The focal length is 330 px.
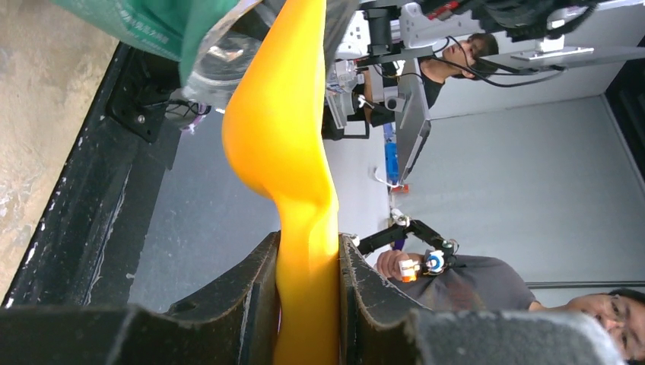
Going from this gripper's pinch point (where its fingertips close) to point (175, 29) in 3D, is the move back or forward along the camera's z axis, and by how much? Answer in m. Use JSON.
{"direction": "forward", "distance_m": 0.050}

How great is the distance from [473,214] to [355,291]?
3.105 meters

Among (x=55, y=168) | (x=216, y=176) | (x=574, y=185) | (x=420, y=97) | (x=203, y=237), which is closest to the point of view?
(x=55, y=168)

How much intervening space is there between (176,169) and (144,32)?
28.5 centimetres

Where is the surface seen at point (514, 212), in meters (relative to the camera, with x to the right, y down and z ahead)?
(1.617, 0.235, 2.808)

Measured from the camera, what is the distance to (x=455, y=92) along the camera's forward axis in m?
3.109

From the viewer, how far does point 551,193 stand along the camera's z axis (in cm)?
278.6

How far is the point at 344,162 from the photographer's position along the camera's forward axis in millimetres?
2979

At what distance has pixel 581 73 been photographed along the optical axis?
9.154ft

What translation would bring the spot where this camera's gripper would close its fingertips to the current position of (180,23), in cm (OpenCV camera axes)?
(-8.1, -12.2, 4.8)

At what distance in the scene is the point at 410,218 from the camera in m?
1.039

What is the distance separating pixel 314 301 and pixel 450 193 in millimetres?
3140

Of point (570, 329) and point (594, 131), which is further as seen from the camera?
point (594, 131)

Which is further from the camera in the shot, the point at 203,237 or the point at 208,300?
the point at 203,237

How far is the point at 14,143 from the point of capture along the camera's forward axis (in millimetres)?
273

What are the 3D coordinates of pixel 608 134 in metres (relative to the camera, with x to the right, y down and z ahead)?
(2.465, -0.449, 2.838)

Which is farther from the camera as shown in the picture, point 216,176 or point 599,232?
point 599,232

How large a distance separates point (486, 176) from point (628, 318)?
230.6 cm

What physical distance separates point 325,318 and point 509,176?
10.755ft

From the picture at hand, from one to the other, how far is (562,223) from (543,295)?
2.033 feet

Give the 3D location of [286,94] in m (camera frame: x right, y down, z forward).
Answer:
(-0.015, -0.032, 0.116)

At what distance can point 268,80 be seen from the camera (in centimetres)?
11.7

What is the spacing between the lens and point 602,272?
97.25 inches

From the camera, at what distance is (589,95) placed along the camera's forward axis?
296.5 cm

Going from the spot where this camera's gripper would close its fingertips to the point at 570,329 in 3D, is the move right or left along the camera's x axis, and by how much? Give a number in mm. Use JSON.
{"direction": "right", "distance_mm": 32}

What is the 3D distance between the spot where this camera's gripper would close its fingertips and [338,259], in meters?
0.033

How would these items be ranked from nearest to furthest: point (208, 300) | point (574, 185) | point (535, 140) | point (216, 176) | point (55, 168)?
1. point (208, 300)
2. point (55, 168)
3. point (216, 176)
4. point (574, 185)
5. point (535, 140)
